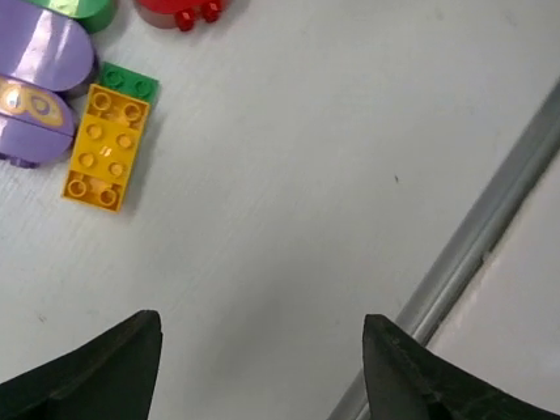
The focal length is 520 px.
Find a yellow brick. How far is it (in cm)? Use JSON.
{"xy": [105, 148], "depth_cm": 27.8}
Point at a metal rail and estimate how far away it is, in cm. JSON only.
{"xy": [497, 236], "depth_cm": 37.3}
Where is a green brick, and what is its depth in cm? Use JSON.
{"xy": [128, 80], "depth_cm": 29.2}
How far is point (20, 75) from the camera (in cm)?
26.0
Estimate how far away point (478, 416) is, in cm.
7.5
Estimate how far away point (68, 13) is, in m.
0.260
